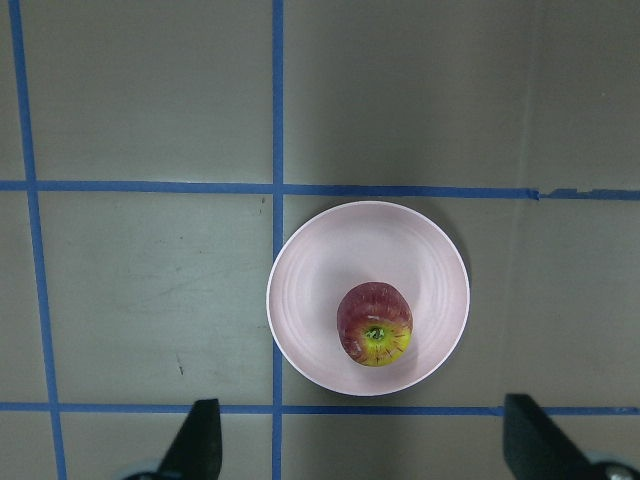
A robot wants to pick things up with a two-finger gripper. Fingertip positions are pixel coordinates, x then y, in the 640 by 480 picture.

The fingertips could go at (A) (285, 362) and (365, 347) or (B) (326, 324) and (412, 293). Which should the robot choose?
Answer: B

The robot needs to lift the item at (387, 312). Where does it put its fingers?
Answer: [[328, 334], [418, 306]]

